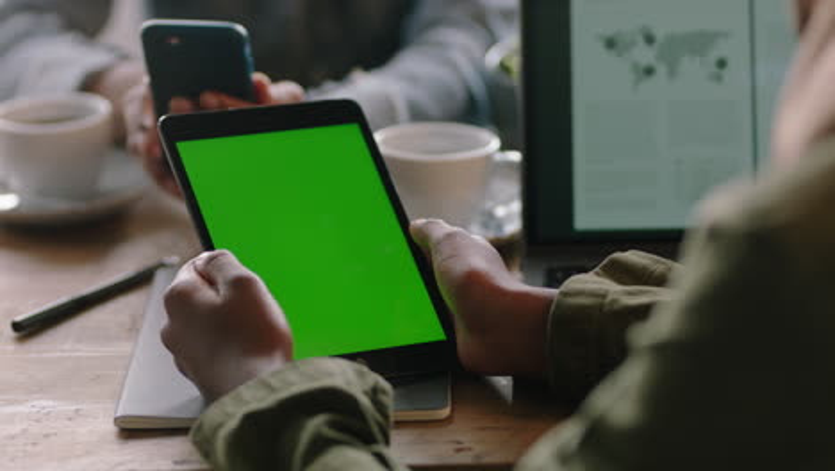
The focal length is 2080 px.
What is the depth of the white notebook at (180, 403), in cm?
127.2
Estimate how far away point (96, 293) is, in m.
1.413
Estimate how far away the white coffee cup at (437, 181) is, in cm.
147.7
